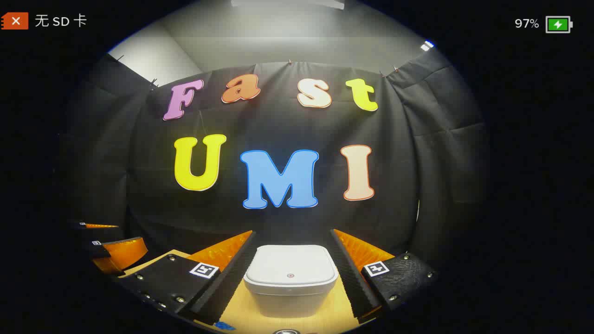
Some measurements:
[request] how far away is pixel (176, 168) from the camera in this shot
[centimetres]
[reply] Roughly 57.5 centimetres.
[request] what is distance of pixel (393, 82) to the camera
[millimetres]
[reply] I'd say 752 millimetres.
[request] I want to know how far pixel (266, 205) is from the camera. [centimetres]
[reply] About 62.4 centimetres from the camera.
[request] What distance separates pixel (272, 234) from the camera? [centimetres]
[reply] Roughly 61.5 centimetres from the viewpoint.
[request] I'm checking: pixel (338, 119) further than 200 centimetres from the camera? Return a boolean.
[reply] false
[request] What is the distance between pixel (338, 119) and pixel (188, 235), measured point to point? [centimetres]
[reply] Approximately 105.2 centimetres.
